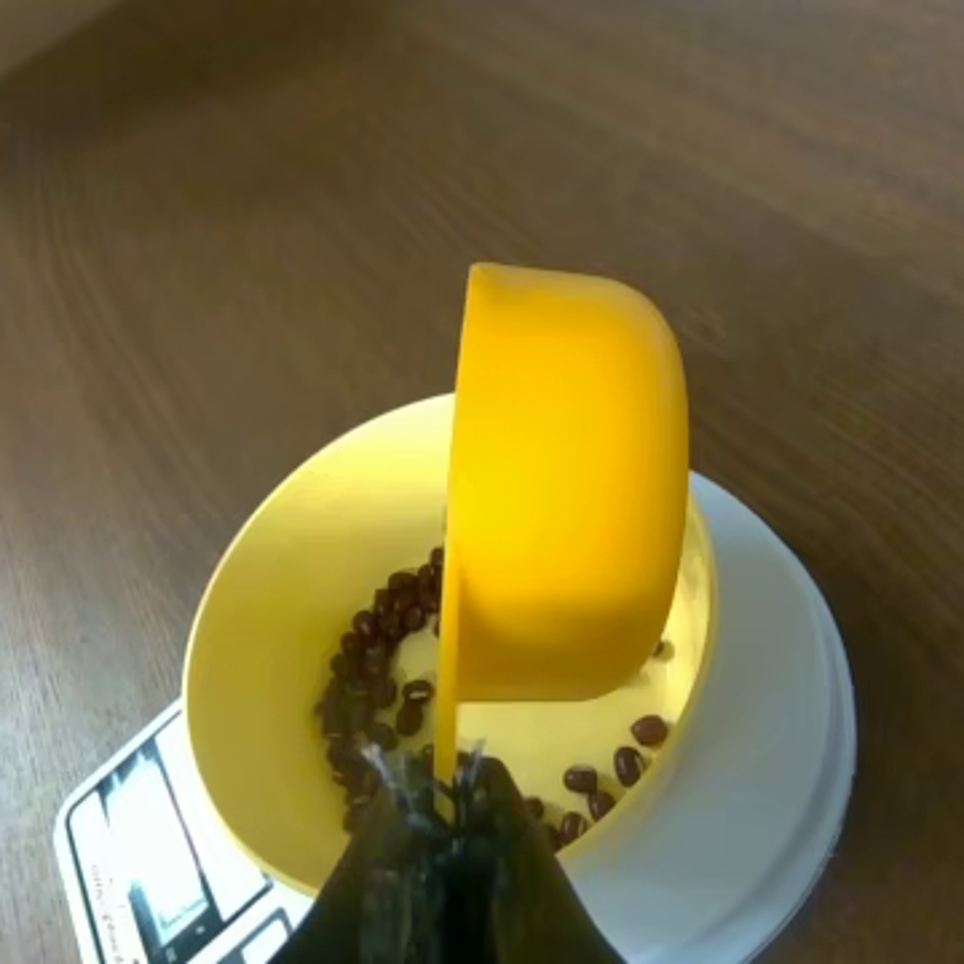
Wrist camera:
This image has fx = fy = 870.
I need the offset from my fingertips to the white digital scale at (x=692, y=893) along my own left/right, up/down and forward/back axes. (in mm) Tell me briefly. It needs 48mm right, 83mm down and 57mm forward.
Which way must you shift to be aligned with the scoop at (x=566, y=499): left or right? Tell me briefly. Right for the scoop at (x=566, y=499).
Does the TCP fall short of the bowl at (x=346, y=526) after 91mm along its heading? yes
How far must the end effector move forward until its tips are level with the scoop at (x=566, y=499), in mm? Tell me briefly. 19mm in the pointing direction.
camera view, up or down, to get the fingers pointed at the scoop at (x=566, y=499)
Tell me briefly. Needs to go up.
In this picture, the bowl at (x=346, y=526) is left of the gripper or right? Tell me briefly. Left.
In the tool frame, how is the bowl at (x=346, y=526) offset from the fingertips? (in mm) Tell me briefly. It's 31mm left, 35mm down and 132mm forward.
